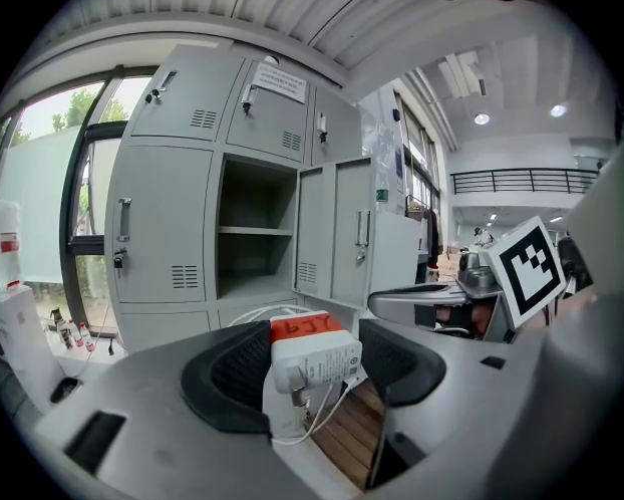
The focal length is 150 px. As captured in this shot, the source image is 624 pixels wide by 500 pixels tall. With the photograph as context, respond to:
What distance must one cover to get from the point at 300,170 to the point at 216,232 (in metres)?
0.333

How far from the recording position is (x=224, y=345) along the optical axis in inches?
1.95

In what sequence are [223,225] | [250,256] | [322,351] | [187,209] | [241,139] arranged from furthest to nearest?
1. [250,256]
2. [223,225]
3. [241,139]
4. [187,209]
5. [322,351]

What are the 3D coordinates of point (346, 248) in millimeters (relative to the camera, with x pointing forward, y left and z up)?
(415, -96, 4)

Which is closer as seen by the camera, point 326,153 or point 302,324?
point 302,324

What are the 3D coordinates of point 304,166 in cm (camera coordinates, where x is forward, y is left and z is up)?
(49.3, 2.7, 29.7)

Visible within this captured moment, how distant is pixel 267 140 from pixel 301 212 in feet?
0.869

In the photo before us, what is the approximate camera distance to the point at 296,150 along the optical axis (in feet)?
1.541

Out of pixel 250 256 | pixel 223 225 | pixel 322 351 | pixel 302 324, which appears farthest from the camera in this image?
pixel 250 256

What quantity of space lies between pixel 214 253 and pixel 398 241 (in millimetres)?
828

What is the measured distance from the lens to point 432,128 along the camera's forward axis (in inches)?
133.92

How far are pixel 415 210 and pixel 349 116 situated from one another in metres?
1.964

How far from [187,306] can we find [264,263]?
53.6 cm

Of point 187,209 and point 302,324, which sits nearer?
point 302,324

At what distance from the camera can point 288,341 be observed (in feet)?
0.257

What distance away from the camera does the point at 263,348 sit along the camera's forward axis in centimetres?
7.4

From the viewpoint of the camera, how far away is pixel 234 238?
2.477ft

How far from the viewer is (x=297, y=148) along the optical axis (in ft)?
1.546

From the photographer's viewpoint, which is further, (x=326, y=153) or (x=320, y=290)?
(x=326, y=153)

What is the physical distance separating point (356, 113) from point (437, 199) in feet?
18.617

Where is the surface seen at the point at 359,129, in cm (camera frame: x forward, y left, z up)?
(63.6, -24.6, 62.3)

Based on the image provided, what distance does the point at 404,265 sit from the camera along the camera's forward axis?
0.813 metres

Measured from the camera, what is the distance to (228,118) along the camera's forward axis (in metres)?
0.332
